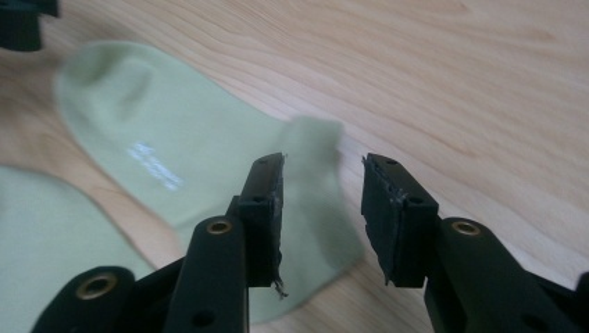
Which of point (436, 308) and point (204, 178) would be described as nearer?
point (436, 308)

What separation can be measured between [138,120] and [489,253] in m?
0.18

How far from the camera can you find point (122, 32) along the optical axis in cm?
21.5

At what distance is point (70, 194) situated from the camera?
0.523 feet

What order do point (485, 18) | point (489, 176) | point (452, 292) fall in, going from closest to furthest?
point (452, 292) → point (489, 176) → point (485, 18)

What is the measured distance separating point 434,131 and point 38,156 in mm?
221

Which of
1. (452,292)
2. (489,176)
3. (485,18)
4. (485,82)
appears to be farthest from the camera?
(485,18)

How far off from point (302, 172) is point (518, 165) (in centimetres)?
10.2

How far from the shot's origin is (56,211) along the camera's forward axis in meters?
0.15

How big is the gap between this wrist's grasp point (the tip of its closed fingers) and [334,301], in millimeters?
51

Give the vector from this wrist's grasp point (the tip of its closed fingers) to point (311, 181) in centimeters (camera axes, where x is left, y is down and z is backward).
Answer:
(0.0, 0.1, -3.6)

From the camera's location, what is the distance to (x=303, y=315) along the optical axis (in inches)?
4.81

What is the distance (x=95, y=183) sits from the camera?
0.529 feet

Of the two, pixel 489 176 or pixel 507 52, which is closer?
pixel 489 176

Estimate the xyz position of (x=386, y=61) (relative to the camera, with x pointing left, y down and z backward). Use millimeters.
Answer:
(-55, -61, -177)

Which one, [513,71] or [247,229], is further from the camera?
[513,71]

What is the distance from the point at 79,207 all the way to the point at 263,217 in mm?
131

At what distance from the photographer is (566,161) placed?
139 mm

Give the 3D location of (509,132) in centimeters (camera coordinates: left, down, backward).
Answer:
(-10.7, -1.7, -14.9)

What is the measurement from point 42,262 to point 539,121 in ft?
0.83

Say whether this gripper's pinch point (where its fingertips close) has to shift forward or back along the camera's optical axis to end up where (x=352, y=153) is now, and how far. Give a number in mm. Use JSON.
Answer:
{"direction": "forward", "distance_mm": 40}

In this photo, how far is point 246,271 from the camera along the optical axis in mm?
63

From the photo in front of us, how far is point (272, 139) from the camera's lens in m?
0.16

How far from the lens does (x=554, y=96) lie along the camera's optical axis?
155 millimetres

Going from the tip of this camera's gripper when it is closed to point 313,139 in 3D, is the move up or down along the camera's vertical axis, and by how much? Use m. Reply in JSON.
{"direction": "up", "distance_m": 0.021}

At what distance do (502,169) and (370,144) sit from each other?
0.06m

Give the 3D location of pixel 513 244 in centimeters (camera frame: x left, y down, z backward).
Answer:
(-9.2, 3.3, -12.6)
